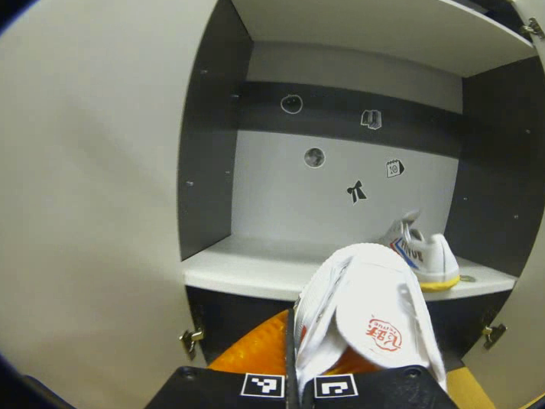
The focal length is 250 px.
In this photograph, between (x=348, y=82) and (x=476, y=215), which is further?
(x=348, y=82)

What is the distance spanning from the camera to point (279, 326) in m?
0.111

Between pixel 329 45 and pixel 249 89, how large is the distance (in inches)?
7.38

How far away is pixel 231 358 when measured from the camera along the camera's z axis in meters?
0.085

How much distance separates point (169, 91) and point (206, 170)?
154 millimetres

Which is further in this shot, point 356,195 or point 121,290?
point 356,195

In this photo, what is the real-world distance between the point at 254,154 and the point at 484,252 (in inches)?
18.56

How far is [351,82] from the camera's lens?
1.288ft

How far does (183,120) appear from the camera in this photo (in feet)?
0.702

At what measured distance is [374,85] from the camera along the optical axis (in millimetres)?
387

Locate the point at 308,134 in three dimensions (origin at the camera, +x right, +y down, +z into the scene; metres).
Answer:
(0.064, -0.149, 0.435)

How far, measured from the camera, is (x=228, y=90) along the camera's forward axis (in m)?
0.337

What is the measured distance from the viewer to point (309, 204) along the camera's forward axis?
1.552 ft

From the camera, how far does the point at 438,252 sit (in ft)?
0.631

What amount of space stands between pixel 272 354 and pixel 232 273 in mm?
179

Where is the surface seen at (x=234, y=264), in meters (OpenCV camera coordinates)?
(-0.049, 0.084, 0.292)

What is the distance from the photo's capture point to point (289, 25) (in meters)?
0.314

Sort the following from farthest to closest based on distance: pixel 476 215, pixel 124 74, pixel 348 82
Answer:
pixel 348 82 > pixel 476 215 > pixel 124 74

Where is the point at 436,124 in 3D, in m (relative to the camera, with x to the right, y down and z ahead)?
(0.326, -0.189, 0.387)

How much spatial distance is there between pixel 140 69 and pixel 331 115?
14.34 inches

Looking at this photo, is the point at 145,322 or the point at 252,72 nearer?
the point at 145,322

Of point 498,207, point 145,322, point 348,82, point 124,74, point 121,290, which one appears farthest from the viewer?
point 348,82

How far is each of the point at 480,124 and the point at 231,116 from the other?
1.523 feet
